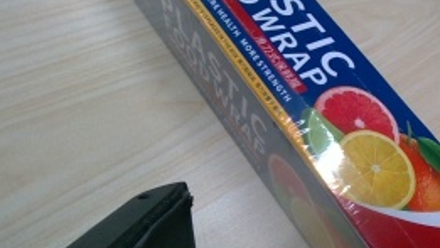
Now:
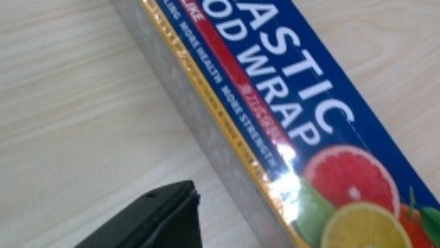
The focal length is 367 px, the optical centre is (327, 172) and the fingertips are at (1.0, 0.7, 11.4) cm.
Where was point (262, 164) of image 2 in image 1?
[278, 99]
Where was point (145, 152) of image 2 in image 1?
[165, 119]
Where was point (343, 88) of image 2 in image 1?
[343, 43]
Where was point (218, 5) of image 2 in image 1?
out of view
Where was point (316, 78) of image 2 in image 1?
[319, 35]
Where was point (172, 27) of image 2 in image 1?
out of view
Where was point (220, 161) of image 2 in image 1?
[235, 117]
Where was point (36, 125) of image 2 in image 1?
[66, 96]
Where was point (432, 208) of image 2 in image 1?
[427, 138]
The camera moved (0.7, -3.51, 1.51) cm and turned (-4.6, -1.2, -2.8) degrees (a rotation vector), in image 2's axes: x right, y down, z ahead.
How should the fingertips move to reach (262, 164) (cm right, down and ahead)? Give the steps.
In image 1: (278, 99)
Lens distortion: small
With the camera's turn undone = (278, 99) rotated by (4.6, 1.2, 2.8) degrees = (289, 66)
Shift in y = 66 - 164 = -98 px
Pixels from centre = 66 - 172 = -106 px
Depth = (focal length · move down - pixels from centre · move ahead) / shift = (367 · (-3.51) - (-106) · 1.51) / (-98) = (-1288.17 - (-160.06)) / (-98) = -1128.11 / (-98) = 11.5 cm
Right of the camera = (x - centre x) · depth / focal length = (262 - 327) · 11.5 / 367 = -2.0 cm
Down from the camera = (y - centre y) · depth / focal length = (164 - 172) · 11.5 / 367 = -0.3 cm
Offset = (right, down, depth) - fingertips = (-2.0, -0.3, 11.5) - (1.0, 0.7, 11.4) = (-3.0, -1.0, 0.1) cm
Between the fingers? maybe
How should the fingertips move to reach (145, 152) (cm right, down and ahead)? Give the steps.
In image 1: (165, 119)
Lens distortion: small
With the camera's turn undone = (165, 119) rotated by (4.6, 1.2, 2.8) degrees = (175, 81)
Shift in y = 81 - 152 = -71 px
Pixels from centre = 81 - 172 = -91 px
Depth = (focal length · move down - pixels from centre · move ahead) / shift = (367 · (-3.51) - (-91) · 1.51) / (-71) = (-1288.17 - (-137.41)) / (-71) = -1150.76 / (-71) = 16.2 cm
Right of the camera = (x - centre x) · depth / focal length = (145 - 327) · 16.2 / 367 = -8.0 cm
Down from the camera = (y - centre y) · depth / focal length = (152 - 172) · 16.2 / 367 = -0.9 cm
Offset = (right, down, depth) - fingertips = (-8.0, -0.9, 16.2) - (1.0, 0.7, 11.4) = (-9.0, -1.6, 4.8) cm
Between the fingers? no
